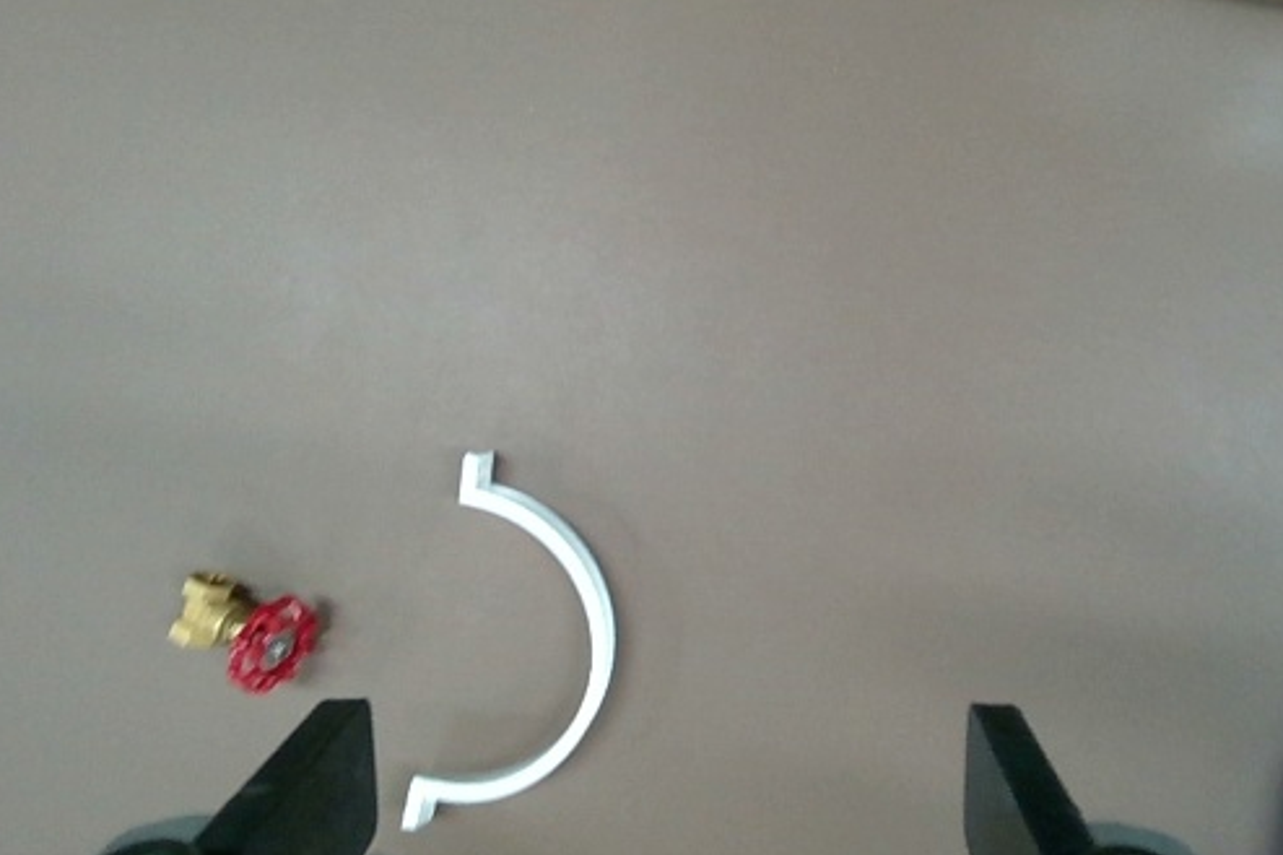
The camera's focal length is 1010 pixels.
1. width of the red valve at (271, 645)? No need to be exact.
4 cm, roughly.
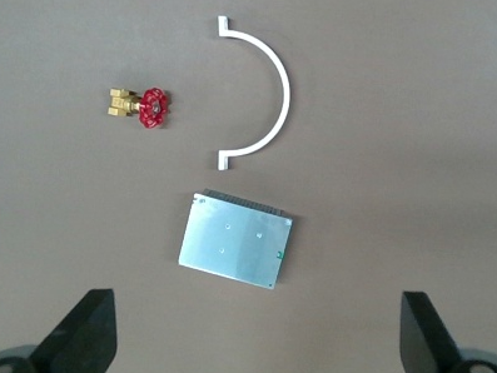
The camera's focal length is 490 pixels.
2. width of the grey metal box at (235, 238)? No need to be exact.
13 cm, roughly.
